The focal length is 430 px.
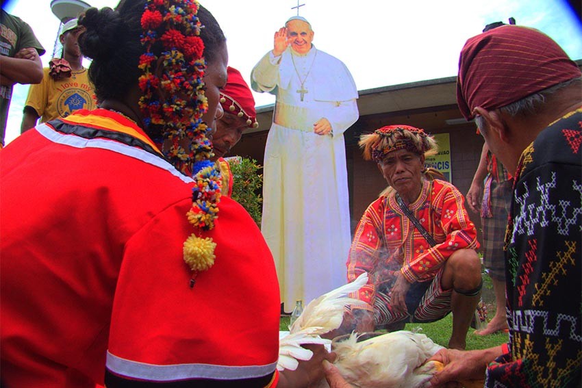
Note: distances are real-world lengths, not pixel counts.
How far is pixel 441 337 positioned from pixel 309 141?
2406 millimetres

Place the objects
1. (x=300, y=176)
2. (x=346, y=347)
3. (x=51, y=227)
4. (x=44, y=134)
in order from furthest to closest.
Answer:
(x=300, y=176) → (x=346, y=347) → (x=44, y=134) → (x=51, y=227)

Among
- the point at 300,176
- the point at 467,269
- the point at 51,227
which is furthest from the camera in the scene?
the point at 300,176

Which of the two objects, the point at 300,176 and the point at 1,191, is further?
the point at 300,176

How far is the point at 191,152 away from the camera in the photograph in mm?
1452

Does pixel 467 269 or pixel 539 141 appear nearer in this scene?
pixel 539 141

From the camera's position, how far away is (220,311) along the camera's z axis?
1.06 metres

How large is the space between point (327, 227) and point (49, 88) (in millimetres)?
2990

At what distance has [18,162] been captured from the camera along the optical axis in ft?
3.82

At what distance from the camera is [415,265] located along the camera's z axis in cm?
343

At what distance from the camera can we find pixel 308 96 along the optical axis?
4836 millimetres

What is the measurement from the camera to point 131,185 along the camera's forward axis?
1068 millimetres

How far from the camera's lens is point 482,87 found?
61.2 inches

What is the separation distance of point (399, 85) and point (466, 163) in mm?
2970

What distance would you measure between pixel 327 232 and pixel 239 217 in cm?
355

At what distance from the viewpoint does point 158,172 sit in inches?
44.8

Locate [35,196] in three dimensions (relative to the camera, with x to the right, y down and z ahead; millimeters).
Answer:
(-612, 5, 1033)

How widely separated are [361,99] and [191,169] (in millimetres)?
6185

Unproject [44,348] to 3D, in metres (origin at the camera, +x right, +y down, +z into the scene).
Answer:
(-0.59, 0.37, 1.03)

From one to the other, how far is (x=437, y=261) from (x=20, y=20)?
3.71 m

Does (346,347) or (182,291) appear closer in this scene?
(182,291)

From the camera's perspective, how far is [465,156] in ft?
28.6

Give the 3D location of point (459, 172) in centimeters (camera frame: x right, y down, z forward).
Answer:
(341, -43, 872)
